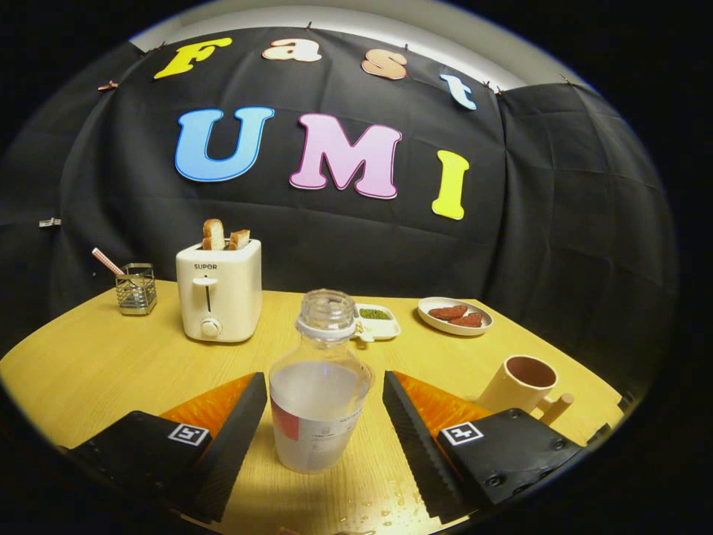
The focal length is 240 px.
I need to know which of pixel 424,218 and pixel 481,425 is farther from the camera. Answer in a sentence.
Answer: Of the two, pixel 424,218 and pixel 481,425, the farther is pixel 424,218.
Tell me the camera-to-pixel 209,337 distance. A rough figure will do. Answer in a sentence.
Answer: Pixel 209,337 has a depth from the camera of 31 cm.
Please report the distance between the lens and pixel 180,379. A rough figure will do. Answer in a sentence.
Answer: Measured from the camera, pixel 180,379 is 21 cm away.
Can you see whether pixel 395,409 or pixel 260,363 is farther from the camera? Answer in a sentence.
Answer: Of pixel 395,409 and pixel 260,363, the camera is farther from pixel 260,363.
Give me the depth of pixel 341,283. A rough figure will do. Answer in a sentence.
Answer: Measured from the camera, pixel 341,283 is 76 cm away.
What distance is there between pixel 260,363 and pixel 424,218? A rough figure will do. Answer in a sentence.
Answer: The 3D distance between pixel 260,363 and pixel 424,218 comes to 73 cm.
